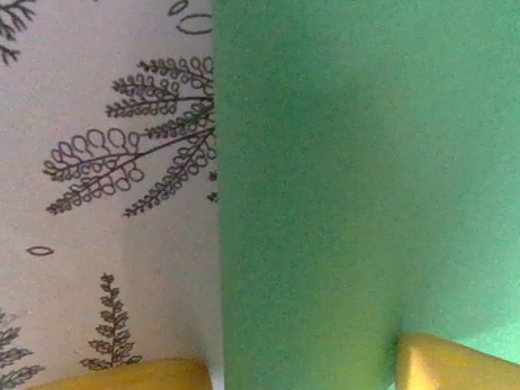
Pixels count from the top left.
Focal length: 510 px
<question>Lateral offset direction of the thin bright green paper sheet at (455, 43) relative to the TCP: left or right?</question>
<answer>right</answer>
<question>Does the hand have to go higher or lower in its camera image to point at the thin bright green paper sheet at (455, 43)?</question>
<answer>up</answer>
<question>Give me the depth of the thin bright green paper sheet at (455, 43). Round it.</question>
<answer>about 3 in</answer>
